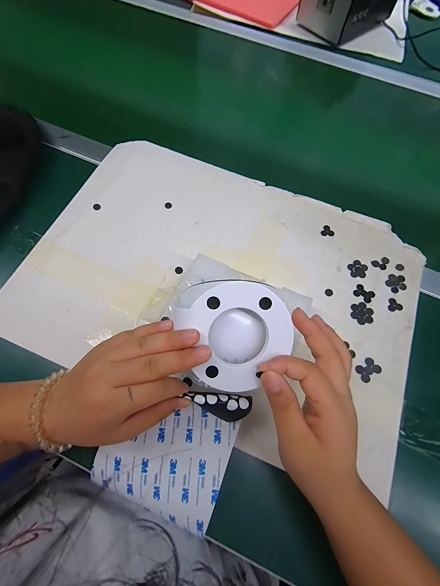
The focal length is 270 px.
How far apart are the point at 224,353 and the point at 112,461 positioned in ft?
0.53

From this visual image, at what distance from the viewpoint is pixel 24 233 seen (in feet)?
1.20

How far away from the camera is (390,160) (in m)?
1.14

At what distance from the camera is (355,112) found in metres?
1.03

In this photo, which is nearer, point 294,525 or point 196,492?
point 196,492

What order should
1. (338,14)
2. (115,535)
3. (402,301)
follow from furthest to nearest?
(338,14)
(402,301)
(115,535)

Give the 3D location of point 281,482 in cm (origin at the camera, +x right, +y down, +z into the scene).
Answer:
(8.5, 26.1, 36.8)

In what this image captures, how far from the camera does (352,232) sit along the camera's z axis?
1.258 ft

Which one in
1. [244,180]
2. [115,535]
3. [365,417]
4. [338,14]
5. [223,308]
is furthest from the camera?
[338,14]

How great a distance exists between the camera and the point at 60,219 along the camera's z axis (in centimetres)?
37.5

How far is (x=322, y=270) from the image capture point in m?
0.36

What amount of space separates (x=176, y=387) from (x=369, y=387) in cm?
23.4

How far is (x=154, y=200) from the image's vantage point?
0.39 m

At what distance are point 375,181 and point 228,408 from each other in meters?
1.35

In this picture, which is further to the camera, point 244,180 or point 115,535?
point 244,180

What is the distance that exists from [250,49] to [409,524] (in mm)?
1378

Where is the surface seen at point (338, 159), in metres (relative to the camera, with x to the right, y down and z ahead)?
(0.525, -0.590, 1.177)

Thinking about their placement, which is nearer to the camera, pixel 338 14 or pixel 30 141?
pixel 30 141

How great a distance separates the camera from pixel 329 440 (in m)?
0.18

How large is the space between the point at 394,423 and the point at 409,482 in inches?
13.86

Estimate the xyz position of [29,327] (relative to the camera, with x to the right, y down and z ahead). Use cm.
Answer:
(-22.8, 4.1, 31.9)

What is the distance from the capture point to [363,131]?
107.9 centimetres

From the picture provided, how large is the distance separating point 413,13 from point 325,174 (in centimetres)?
58.7
